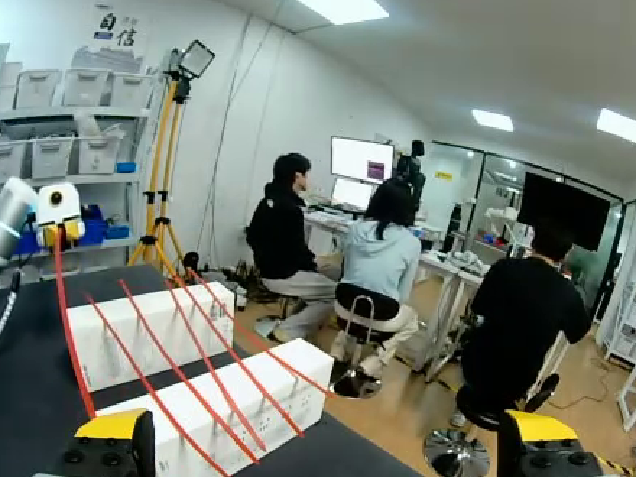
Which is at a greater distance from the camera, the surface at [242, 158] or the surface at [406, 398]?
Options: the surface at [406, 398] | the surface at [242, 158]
the surface at [242, 158]
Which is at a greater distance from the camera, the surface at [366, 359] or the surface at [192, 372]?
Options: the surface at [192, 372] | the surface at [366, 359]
the surface at [366, 359]
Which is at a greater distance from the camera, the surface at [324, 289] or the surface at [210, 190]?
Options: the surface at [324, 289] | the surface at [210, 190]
the surface at [210, 190]
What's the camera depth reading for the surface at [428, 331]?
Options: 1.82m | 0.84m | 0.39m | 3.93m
1.82m
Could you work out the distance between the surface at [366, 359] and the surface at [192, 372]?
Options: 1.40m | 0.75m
1.40m
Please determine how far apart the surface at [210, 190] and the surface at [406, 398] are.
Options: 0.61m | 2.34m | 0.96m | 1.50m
2.34m
